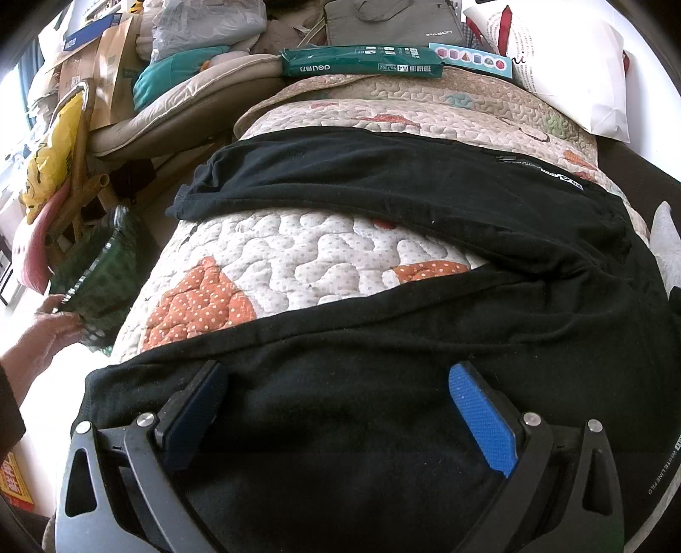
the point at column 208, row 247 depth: 16.4 cm
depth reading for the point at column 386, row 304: 12.1 cm
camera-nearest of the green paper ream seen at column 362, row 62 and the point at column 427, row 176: The point at column 427, row 176
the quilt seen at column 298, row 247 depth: 15.3 cm
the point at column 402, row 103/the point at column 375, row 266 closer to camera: The point at column 375, row 266
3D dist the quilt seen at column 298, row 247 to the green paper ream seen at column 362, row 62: 46.0 cm
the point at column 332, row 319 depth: 11.7 cm
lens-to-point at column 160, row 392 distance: 9.4 cm
